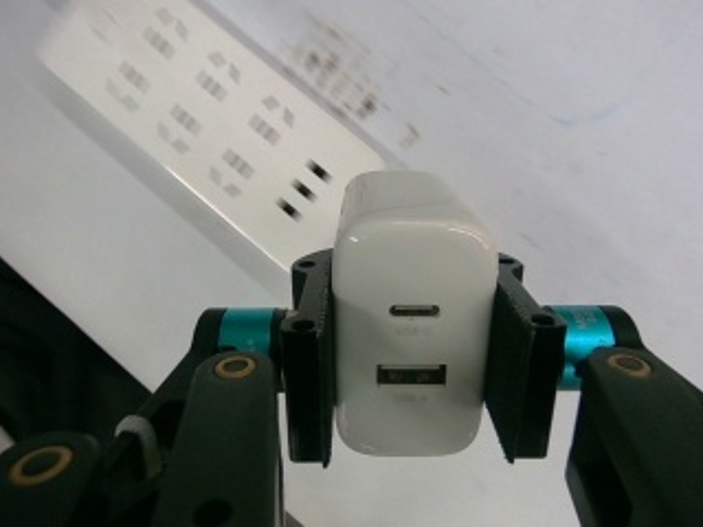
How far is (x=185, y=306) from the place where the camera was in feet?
1.039

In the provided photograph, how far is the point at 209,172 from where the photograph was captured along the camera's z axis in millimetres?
280

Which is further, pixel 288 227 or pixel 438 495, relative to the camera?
pixel 438 495

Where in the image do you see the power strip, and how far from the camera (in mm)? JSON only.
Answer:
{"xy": [218, 141], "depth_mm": 279}

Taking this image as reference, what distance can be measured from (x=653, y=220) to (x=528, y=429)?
24.6 centimetres

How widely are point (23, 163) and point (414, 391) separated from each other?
1.123 feet

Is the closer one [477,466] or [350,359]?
[350,359]

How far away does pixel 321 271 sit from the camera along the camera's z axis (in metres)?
0.115

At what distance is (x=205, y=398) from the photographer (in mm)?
66

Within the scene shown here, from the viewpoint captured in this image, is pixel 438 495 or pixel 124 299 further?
pixel 124 299

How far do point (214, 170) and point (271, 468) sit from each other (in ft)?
0.820

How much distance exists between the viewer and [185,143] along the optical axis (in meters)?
0.281

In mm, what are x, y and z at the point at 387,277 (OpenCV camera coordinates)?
(7, 3, 91)

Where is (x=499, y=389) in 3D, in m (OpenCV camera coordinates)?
(0.029, 0.025, 0.093)

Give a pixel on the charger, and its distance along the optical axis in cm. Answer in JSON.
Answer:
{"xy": [414, 339], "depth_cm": 9.5}

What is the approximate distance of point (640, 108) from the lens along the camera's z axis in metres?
0.276

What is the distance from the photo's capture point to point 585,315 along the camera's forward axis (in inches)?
3.53

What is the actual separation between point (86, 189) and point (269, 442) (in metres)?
0.321

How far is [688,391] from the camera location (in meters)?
0.066
